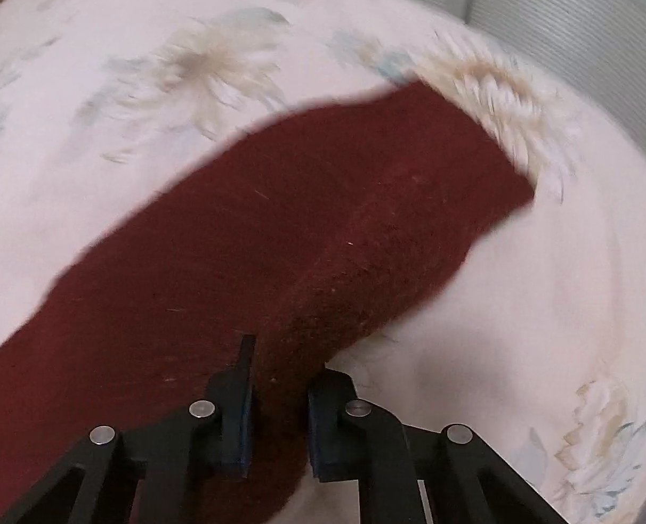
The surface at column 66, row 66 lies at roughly 252 millimetres from the camera.
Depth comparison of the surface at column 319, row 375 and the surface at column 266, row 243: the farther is the surface at column 266, row 243.
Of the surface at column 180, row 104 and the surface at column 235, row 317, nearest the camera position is the surface at column 235, row 317.
